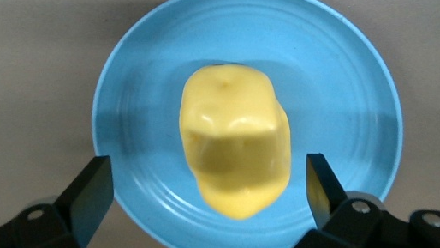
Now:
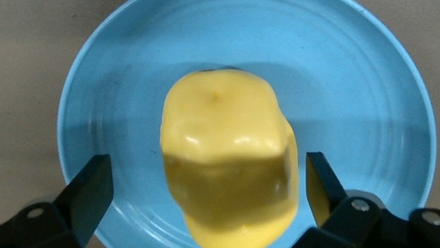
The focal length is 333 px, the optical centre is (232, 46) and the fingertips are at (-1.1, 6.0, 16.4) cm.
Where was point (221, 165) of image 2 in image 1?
[228, 137]
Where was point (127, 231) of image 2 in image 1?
[148, 204]
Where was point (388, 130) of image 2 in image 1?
[365, 118]
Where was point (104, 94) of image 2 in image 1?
[130, 86]
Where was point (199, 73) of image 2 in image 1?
[212, 66]
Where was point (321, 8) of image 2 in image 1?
[310, 16]
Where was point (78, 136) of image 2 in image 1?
[109, 121]
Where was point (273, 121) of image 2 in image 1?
[270, 105]
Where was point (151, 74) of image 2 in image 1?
[170, 69]
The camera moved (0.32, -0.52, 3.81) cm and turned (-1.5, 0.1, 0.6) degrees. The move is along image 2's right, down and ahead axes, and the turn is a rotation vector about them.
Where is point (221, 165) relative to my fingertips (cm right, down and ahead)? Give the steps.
In image 1: (228, 137)
Lens distortion: small
Corrected for the turn = (228, 137) rotated by (1.5, -0.1, -0.6) degrees = (228, 128)
Parallax in y = 128 - 165 = -37 px
Pixels from centre = 128 - 46 = 82 px
Depth = (focal length * move down - pixels from centre * move ahead) / parallax = (333 * (-0.52) - 82 * 3.81) / (-37) = (-173.16 - 312.42) / (-37) = -485.58 / (-37) = 13.1 cm
Right of the camera = (x - centre x) * depth / focal length = (221 - 232) * 13.1 / 333 = -0.4 cm
Down from the camera = (y - centre y) * depth / focal length = (165 - 46) * 13.1 / 333 = 4.7 cm
From the fingertips = (right, down, depth) - fingertips = (-0.4, 4.7, 13.1) - (-1.1, 6.0, 16.4) = (0.7, -1.3, -3.3) cm
If I closed now, would that point be between the fingertips? maybe
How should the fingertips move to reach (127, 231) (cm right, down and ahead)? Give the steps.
In image 1: (148, 204)
Lens distortion: small
Corrected for the turn = (148, 204) rotated by (1.5, -0.1, -0.6) degrees = (150, 194)
Parallax in y = 194 - 231 = -37 px
Pixels from centre = 194 - 46 = 148 px
Depth = (focal length * move down - pixels from centre * move ahead) / parallax = (333 * (-0.52) - 148 * 3.81) / (-37) = (-173.16 - 563.88) / (-37) = -737.04 / (-37) = 19.9 cm
Right of the camera = (x - centre x) * depth / focal length = (127 - 232) * 19.9 / 333 = -6.3 cm
Down from the camera = (y - centre y) * depth / focal length = (231 - 46) * 19.9 / 333 = 11.1 cm
From the fingertips = (right, down, depth) - fingertips = (-6.3, 11.1, 19.9) - (-1.1, 6.0, 16.4) = (-5.2, 5.1, 3.5) cm
If I closed now, would that point be between the fingertips? no
